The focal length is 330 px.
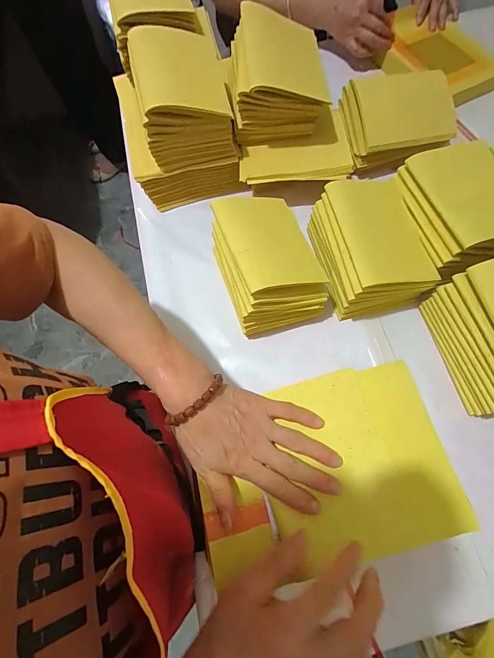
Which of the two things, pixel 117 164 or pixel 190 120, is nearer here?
pixel 190 120

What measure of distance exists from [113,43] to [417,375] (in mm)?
1926

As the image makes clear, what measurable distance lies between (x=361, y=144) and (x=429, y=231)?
19.2 cm

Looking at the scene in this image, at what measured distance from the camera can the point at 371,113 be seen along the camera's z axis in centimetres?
52.1

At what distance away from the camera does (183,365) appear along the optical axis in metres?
0.292

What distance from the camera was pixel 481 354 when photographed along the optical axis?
0.397 metres

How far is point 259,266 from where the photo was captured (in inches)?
15.65

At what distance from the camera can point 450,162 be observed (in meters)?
0.458

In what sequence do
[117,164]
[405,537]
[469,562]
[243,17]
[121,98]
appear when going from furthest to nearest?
[117,164] > [121,98] > [243,17] > [469,562] > [405,537]

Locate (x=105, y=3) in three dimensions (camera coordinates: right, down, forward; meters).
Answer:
(-0.559, -1.290, 1.314)

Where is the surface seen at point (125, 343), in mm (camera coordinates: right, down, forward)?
(-108, 13, 294)

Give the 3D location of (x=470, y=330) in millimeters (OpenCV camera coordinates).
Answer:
(275, 2, 408)

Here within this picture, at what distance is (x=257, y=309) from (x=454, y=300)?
0.828ft

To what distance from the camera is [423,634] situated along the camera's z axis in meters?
0.356

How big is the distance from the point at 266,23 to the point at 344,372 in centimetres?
52.2

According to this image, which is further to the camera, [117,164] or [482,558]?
[117,164]

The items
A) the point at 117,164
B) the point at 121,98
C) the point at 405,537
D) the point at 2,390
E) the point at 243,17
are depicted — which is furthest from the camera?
the point at 117,164

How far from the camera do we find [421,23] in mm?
670

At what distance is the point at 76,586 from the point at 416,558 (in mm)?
385

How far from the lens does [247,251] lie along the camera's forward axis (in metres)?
0.403

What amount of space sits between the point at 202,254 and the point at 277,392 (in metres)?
0.298

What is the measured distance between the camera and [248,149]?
529 millimetres

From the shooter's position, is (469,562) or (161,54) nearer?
(469,562)
